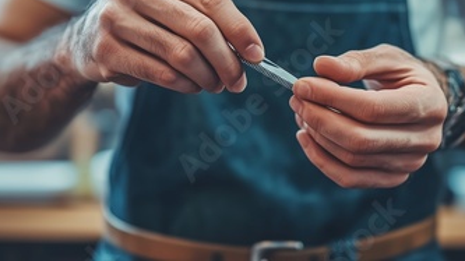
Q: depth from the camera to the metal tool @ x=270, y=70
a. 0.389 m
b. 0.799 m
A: b.
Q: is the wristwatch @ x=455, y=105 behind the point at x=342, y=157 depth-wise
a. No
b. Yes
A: b.
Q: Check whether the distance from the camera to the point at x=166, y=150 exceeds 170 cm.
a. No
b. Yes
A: a.
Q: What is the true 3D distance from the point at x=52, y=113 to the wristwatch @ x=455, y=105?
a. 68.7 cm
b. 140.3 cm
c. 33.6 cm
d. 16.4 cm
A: c.
